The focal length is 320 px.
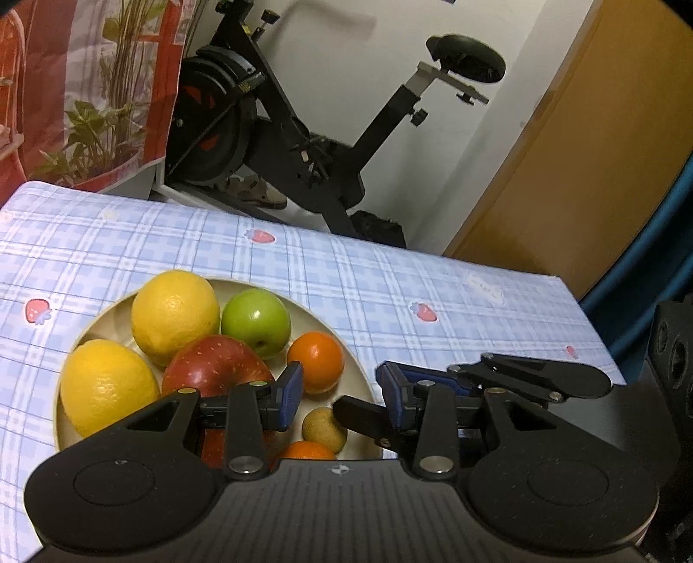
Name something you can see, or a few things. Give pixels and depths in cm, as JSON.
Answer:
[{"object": "cream plate", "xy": [108, 312], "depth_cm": 16.6}]

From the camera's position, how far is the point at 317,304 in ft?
0.904

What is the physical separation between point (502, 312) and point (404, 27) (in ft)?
3.177

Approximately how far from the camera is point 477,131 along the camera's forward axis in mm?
942

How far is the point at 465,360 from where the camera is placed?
0.292 m

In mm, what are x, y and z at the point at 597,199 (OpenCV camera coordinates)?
(473, -170, 435)

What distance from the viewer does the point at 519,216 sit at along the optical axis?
0.515 meters

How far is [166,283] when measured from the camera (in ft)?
0.543

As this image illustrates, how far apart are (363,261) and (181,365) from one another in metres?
0.240

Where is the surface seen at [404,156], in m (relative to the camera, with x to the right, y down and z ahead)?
(0.232, -0.486, 1.070)

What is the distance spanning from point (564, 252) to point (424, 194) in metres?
0.697

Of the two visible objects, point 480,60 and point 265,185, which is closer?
point 480,60

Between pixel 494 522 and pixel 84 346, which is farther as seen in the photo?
pixel 84 346

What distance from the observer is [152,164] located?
824 millimetres

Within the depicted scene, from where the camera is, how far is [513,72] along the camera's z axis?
0.767m

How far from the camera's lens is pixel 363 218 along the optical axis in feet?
3.775

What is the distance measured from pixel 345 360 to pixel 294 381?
96 millimetres

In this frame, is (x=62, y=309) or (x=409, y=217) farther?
(x=409, y=217)
